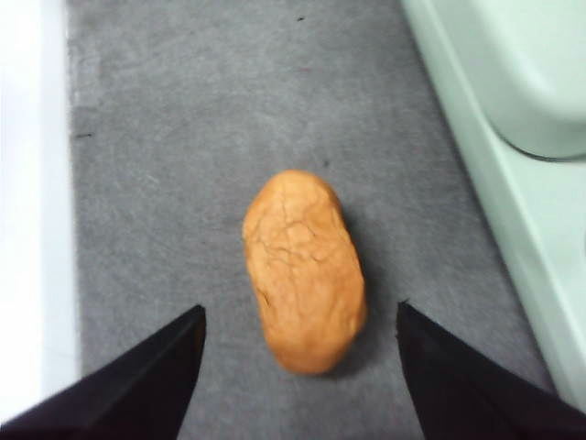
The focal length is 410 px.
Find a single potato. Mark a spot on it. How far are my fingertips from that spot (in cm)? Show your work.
Where the fingertips would meet: pixel (303, 317), depth: about 12.3 cm
Single potato: pixel (304, 268), depth: about 17.4 cm
Ahead = object depth - fingertip depth = 17.4 - 12.3 = 5.1 cm
Right of the fingertips: about 0.1 cm
Down from the fingertips: about -0.9 cm
Distance = sqrt(ahead^2 + right^2 + down^2) = sqrt(5.1^2 + 0.1^2 + (-0.9)^2) = 5.2 cm
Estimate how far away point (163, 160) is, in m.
0.24
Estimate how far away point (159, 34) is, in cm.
27.9
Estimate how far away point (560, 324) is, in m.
0.16
